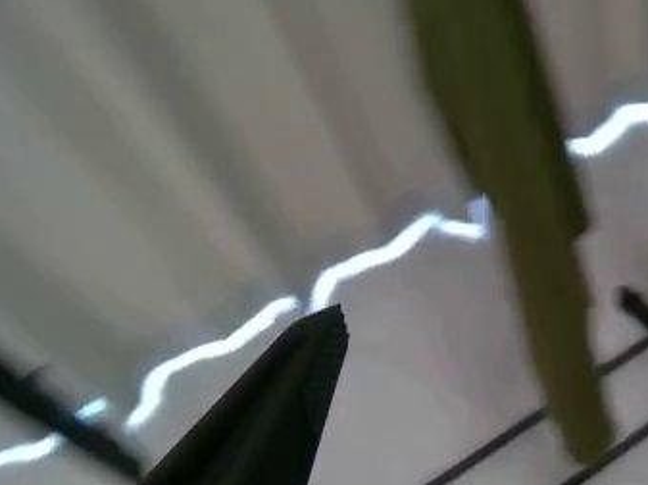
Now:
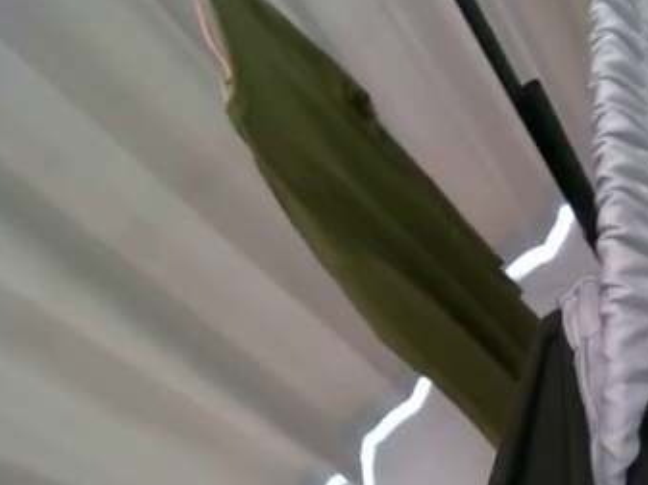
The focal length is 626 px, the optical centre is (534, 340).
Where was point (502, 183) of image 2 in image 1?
[570, 48]
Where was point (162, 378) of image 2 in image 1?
[115, 108]
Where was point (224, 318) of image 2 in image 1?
[209, 68]
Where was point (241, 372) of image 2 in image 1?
[210, 140]
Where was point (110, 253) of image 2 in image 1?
out of view
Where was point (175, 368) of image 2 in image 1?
[134, 103]
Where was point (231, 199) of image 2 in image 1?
out of view
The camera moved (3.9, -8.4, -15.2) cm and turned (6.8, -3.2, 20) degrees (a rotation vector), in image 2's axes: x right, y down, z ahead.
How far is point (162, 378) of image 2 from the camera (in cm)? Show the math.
Same point in image 1: (115, 108)
Lens distortion: too large to triangulate
Depth by eye ≈ 121.0 cm
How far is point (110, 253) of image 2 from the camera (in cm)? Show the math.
Same point in image 1: out of view, so can't triangulate
Depth by eye ≈ 108.9 cm
